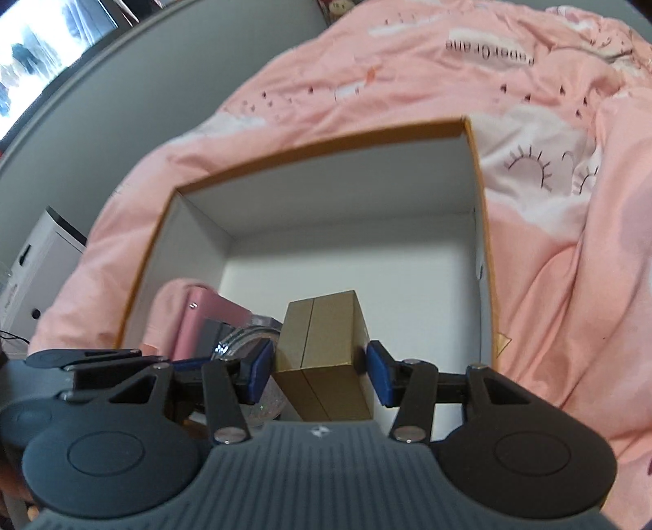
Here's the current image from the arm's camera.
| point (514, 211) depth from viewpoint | 24.7 cm |
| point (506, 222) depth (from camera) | 24.3 cm |
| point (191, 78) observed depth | 117.1 cm |
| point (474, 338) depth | 22.0 cm |
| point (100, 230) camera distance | 36.3 cm |
